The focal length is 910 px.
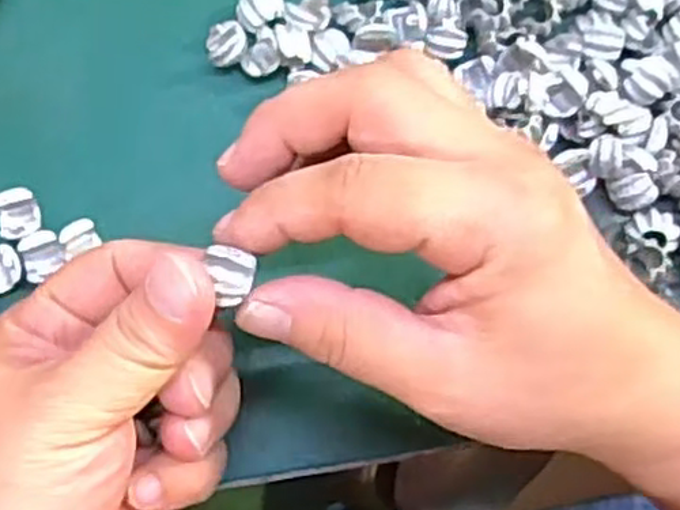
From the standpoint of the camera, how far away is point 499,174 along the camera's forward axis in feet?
0.69

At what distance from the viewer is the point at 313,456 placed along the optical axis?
296 mm

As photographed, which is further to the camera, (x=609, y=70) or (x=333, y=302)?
(x=609, y=70)

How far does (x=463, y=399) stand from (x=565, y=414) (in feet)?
0.08

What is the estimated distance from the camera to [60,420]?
0.669 ft

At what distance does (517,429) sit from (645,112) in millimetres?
150

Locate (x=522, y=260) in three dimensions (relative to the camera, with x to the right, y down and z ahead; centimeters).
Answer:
(4.0, 0.1, 20.7)

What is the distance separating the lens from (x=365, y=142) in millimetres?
228

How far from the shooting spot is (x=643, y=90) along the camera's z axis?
32.6 cm

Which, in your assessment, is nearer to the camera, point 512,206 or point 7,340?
point 512,206

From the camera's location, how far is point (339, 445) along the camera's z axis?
29.7cm

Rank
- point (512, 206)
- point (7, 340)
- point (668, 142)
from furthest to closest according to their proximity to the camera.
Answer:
point (668, 142) > point (7, 340) > point (512, 206)

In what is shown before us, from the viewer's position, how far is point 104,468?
0.21 meters

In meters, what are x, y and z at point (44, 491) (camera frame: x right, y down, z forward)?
(-0.068, 0.055, 0.201)

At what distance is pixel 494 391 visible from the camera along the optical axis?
0.21 m

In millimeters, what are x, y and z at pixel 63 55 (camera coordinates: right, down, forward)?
(-100, -72, 321)

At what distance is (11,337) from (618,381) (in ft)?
0.50

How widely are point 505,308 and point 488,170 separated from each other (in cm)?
3.1

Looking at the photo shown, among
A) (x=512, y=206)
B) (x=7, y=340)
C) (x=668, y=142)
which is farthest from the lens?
(x=668, y=142)

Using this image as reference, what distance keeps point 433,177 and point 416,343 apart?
4.0cm

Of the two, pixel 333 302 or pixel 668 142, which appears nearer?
pixel 333 302

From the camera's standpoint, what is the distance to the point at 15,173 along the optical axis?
0.31 metres

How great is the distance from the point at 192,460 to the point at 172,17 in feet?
0.57
